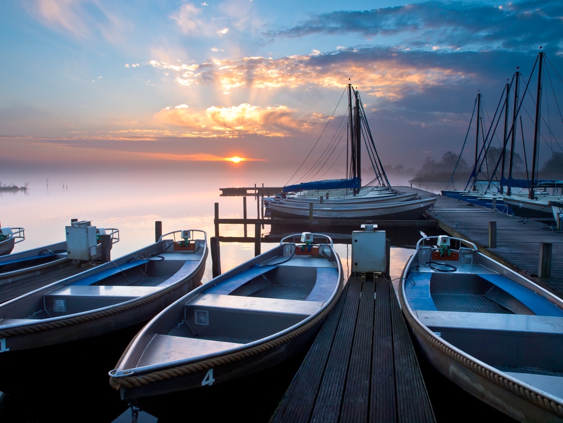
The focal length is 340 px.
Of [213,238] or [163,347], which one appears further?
[213,238]

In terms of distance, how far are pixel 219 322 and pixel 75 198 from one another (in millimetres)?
69100

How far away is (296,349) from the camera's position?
4.78 meters

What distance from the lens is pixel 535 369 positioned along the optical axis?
425 cm

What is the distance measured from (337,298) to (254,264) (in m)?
2.46

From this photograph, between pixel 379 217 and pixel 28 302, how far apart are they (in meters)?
17.5

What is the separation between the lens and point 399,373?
4.17m

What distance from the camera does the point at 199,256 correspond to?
9398 mm

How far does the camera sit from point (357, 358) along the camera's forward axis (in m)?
4.55

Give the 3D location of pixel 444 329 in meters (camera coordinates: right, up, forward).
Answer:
(2.15, -1.55, 4.52)

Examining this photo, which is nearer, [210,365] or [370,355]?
[210,365]

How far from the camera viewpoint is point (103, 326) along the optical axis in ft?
17.8

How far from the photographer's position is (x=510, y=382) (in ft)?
10.2

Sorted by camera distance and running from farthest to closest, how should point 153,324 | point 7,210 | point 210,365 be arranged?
point 7,210
point 153,324
point 210,365

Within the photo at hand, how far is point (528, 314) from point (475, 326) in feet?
3.75

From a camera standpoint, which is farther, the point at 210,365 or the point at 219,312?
the point at 219,312

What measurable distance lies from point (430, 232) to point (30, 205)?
53.9 meters

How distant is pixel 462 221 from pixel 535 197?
1086 cm

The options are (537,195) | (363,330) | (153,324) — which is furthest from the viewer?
(537,195)

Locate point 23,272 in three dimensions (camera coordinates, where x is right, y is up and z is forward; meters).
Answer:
(-6.25, -1.48, 8.32)

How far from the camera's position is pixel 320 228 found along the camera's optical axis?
19234mm

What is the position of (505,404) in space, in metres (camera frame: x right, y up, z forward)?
(2.10, -1.81, 3.22)

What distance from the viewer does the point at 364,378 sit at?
13.4ft
